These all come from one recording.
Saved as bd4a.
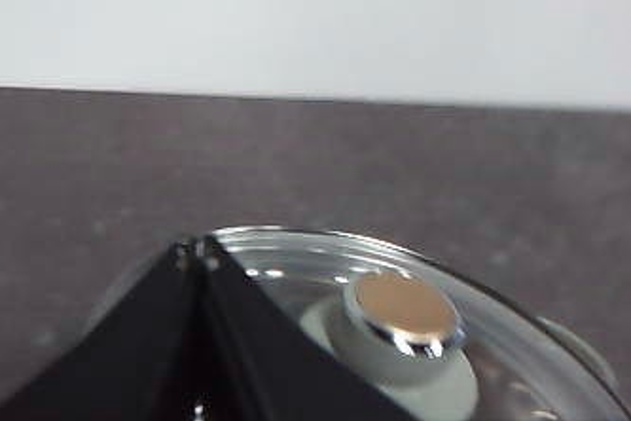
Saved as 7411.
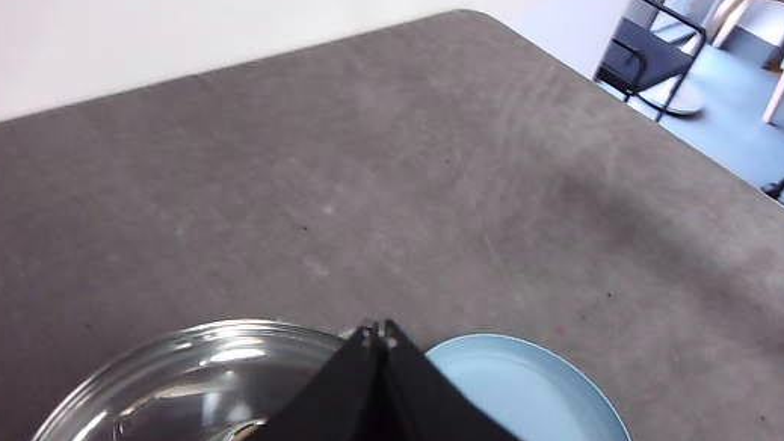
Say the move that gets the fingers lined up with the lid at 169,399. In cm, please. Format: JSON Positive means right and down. {"right_cm": -12.3, "down_cm": 17.9}
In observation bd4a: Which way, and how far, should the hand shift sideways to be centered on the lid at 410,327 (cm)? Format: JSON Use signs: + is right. {"right_cm": 7.7}
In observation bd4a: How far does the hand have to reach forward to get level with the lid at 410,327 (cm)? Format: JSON {"estimate_cm": 14.6}
